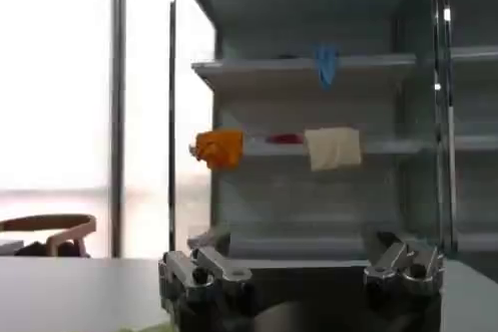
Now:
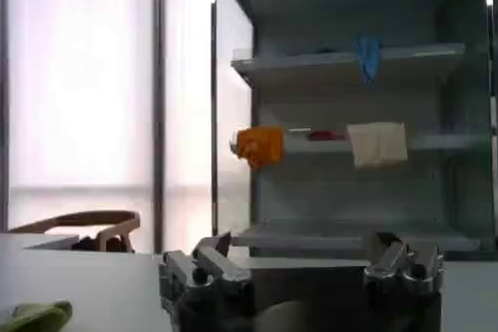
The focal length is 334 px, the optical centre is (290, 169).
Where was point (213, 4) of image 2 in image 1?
[173, 3]
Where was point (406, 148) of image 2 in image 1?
[360, 153]
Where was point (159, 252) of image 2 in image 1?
[117, 256]
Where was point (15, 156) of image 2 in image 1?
out of view
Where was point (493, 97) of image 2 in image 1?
[438, 106]
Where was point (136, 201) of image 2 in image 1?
[92, 203]
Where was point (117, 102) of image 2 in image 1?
[72, 101]
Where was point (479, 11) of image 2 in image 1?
[428, 25]
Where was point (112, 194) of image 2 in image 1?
[66, 196]
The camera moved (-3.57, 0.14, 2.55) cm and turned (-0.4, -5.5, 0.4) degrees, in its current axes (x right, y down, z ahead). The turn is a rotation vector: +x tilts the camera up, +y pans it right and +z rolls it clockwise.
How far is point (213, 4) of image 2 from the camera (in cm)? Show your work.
In image 1: (173, 3)
Lens distortion: small
Corrected for the turn = (173, 3) rotated by (0.4, 5.5, -0.4) degrees = (206, 6)
Parallax in x = 206 − 213 = -7 px, too small to triangulate
Depth by eye ≈ 122.1 cm
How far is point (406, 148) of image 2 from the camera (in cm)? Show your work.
In image 1: (360, 153)
Lens distortion: small
Corrected for the turn = (360, 153) rotated by (0.4, 5.5, -0.4) degrees = (394, 150)
Parallax in x = 394 − 406 = -12 px
Pixels from centre = 394 − 290 = 104 px
Depth = (focal length × move right − pixels from centre × move ahead) / parallax = (334 × (-3.57) − 104 × 2.55) / (-12) = (-1192.38 − 265.2) / (-12) = -1457.58 / (-12) = 121.5 cm
